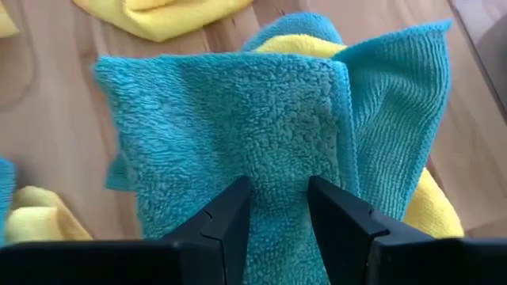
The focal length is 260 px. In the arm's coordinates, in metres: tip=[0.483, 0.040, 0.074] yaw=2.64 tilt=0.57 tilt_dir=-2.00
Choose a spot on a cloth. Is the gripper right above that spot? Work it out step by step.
Cloth: at (276, 197)
Going straight down, the gripper lands at: (282, 187)
Offset right in the image ~ -0.003 m
Offset up in the image ~ -0.004 m
Image right, in the arm's axes = (cos(yaw), sin(yaw)) = (cos(2.64), sin(2.64)) = (-0.877, 0.481)
Image up, in the arm's axes = (-sin(yaw), cos(yaw)) = (-0.481, -0.877)
Move = offset right * image right + offset up * image up = -0.003 * (-0.877, 0.481) + (-0.004) * (-0.481, -0.877) = (0.005, 0.002) m
New position = tip + move = (0.483, 0.040) + (0.005, 0.002) = (0.488, 0.042) m
Length of the move = sqrt(0.005**2 + 0.002**2) = 0.005 m
Lined up (within 0.02 m)? 0.005 < 0.02, so yes
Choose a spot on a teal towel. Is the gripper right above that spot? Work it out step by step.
Teal towel: at (276, 150)
Going straight down, the gripper lands at: (282, 187)
Offset right in the image ~ -0.002 m
Offset up in the image ~ 0.015 m
Image right, in the arm's axes = (cos(yaw), sin(yaw)) = (cos(2.64), sin(2.64)) = (-0.877, 0.481)
Image up, in the arm's axes = (-sin(yaw), cos(yaw)) = (-0.481, -0.877)
Move = offset right * image right + offset up * image up = -0.002 * (-0.877, 0.481) + 0.015 * (-0.481, -0.877) = (-0.005, -0.014) m
New position = tip + move = (0.483, 0.040) + (-0.005, -0.014) = (0.478, 0.026) m
Length of the move = sqrt((-0.005)**2 + (-0.014)**2) = 0.015 m
Lined up (within 0.02 m)? 0.015 < 0.02, so yes
